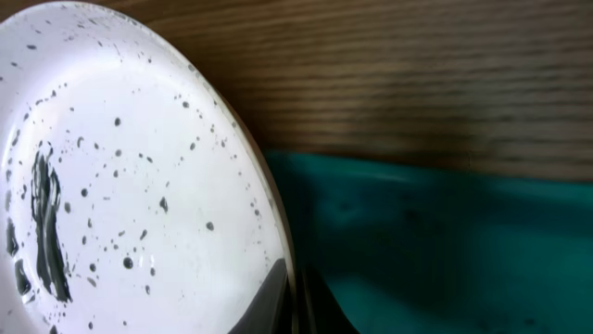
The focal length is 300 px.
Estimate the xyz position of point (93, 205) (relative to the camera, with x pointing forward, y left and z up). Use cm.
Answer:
(12.2, 8.2, -1.6)

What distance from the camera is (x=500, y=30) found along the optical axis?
8.9 cm

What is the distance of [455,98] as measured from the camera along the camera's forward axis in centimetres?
9.3

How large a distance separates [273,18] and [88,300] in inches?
5.58

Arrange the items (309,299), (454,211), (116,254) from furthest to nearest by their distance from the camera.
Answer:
(116,254) → (454,211) → (309,299)

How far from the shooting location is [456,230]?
3.54 inches

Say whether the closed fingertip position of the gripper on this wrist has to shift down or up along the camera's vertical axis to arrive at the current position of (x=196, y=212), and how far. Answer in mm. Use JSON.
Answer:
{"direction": "up", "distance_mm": 19}

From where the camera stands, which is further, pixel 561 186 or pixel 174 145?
pixel 174 145

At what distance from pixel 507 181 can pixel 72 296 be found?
17.6 cm

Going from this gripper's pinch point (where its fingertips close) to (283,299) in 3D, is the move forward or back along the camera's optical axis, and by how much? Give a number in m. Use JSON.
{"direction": "back", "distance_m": 0.025}

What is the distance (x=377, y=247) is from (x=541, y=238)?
4.5 cm

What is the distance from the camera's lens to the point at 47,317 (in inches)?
5.57

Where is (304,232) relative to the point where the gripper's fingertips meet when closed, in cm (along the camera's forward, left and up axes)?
(1.2, -0.4, 1.1)

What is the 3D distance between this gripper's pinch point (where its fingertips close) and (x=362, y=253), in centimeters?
2.4

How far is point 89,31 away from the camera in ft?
0.337

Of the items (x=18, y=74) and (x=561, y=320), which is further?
(x=18, y=74)

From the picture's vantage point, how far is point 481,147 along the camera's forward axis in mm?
91

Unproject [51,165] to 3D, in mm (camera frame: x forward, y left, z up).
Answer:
(130, 106, 0)

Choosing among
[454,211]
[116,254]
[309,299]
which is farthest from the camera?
[116,254]

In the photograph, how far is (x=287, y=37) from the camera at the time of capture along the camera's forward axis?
0.374 feet

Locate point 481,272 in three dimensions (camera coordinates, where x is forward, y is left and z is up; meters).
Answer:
(0.088, -0.055, -0.031)

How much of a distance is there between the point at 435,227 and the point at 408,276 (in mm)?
18

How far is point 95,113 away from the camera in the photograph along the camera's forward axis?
0.116 meters

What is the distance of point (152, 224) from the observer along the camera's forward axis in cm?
11.0

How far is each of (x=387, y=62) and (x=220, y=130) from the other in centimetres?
6.0

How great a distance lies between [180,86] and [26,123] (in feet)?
0.286
